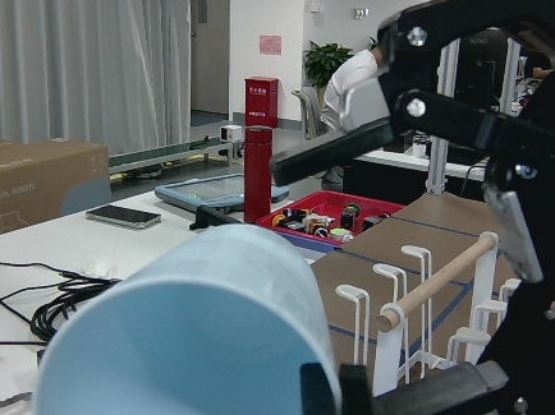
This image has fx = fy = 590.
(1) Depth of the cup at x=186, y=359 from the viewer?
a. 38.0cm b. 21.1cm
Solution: b
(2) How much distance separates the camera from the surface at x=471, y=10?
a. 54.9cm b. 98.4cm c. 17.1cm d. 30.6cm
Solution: c
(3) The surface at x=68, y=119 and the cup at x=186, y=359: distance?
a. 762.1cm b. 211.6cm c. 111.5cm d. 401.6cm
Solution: d
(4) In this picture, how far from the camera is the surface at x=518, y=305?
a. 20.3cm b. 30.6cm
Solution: a
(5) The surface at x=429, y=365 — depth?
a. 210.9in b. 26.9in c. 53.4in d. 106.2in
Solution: b
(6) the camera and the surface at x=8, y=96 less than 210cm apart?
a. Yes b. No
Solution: b
